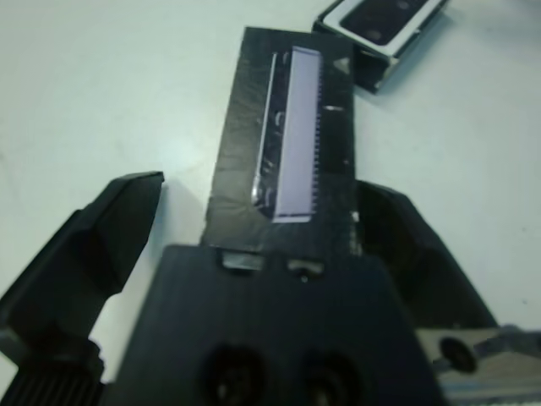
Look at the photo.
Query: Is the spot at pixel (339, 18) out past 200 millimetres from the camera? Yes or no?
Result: No.
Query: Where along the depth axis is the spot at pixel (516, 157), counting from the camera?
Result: Approximately 124 millimetres.
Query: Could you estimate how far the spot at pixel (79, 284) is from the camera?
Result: 67 millimetres.
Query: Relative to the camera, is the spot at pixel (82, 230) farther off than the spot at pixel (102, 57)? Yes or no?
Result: No.
